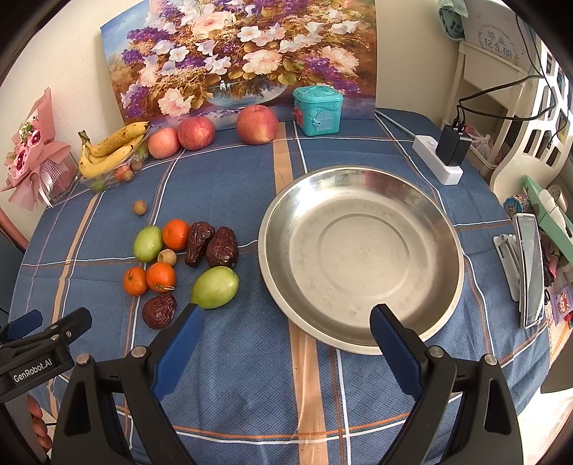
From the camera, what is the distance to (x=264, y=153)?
345mm

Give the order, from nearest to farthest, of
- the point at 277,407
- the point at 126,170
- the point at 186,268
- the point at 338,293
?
the point at 277,407 → the point at 338,293 → the point at 186,268 → the point at 126,170

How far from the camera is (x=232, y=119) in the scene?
40.7 cm

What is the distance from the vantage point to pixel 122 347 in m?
0.192

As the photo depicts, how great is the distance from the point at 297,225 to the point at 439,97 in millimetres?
573

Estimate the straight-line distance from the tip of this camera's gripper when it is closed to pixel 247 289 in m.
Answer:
0.105

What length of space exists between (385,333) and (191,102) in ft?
1.654

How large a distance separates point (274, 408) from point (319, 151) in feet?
1.170

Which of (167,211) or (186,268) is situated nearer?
(186,268)

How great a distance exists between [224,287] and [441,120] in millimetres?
700

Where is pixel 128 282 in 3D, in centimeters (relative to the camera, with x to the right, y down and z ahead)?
(-18.8, 4.4, 21.2)

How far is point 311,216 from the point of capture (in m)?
0.271

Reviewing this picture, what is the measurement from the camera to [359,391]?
162 millimetres

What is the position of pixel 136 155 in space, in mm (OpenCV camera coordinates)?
(-303, -183, 343)

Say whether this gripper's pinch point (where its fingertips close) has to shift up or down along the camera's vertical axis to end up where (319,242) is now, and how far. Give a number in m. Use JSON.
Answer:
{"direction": "up", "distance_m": 0.040}

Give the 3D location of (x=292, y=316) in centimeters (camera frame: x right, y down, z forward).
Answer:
(0.5, 5.9, 17.7)

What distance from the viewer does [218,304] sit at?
0.205 m

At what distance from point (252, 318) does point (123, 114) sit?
1.764 ft

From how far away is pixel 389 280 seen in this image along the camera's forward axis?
0.220m

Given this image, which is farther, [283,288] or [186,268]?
[186,268]

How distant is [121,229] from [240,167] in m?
0.227

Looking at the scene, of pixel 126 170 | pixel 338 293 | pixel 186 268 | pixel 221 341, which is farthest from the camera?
pixel 126 170

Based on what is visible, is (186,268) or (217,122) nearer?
(186,268)

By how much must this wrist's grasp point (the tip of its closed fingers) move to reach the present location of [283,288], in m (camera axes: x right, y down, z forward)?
(-0.003, 0.004, 0.075)

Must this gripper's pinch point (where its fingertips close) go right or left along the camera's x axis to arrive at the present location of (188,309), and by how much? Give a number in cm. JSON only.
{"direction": "left", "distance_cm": 4.9}

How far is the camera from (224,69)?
0.318 meters

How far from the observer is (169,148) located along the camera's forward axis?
1.219 feet
